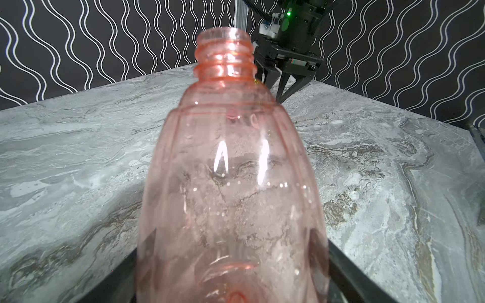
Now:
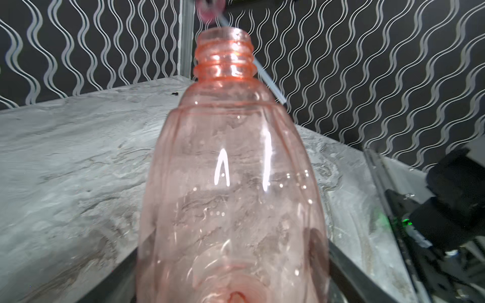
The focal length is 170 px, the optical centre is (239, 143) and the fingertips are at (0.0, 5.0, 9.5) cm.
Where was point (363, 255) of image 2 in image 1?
[467, 247]
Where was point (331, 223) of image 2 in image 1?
[415, 203]
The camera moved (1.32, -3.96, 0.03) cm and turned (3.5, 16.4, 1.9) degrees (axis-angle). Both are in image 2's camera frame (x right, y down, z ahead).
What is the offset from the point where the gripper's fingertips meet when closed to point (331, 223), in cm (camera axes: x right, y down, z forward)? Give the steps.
In image 1: (415, 203)
Lens distortion: small, but non-square pixels can throw off triangulation
Depth ≈ 28.4 cm
Right of the camera ≈ 15.6 cm
Down from the camera ≈ 12.5 cm
Offset = (right, down, depth) - fingertips = (15.6, 12.5, 28.4) - (0.0, 5.0, 9.5) = (15.6, 7.5, 18.9) cm
Between the fingers? no
